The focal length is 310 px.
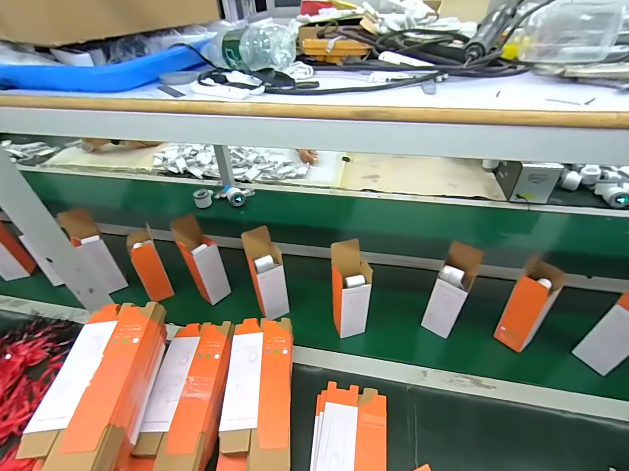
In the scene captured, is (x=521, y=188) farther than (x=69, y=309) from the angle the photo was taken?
Yes

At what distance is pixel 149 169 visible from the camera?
1485 mm

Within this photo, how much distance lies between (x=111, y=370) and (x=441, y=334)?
0.658 m

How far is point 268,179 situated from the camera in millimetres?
1333

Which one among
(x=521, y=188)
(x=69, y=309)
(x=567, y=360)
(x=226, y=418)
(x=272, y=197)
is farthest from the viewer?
(x=272, y=197)

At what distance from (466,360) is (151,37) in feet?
3.535

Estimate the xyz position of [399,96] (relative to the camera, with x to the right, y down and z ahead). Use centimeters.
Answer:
(11.6, -18.9, 41.7)

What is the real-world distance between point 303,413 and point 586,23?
0.927 m

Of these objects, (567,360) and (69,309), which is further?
(69,309)

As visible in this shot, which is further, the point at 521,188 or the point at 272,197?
the point at 272,197

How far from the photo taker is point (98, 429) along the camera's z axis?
421mm

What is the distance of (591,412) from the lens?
608 mm

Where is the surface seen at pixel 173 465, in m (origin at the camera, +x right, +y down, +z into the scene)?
(-0.216, 0.354, 0.470)

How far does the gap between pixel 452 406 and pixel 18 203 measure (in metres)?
0.934

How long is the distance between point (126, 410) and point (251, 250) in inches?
13.90

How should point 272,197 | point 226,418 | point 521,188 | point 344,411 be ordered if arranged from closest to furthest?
point 226,418
point 344,411
point 521,188
point 272,197

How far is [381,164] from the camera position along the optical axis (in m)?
1.394

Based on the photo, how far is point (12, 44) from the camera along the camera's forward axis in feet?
1.629

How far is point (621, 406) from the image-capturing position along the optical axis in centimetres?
59.9

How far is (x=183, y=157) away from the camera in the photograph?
4.873 ft

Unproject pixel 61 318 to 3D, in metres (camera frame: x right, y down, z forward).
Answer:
(-0.653, 0.214, 0.791)

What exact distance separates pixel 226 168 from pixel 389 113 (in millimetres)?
1035

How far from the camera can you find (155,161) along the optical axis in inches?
59.30
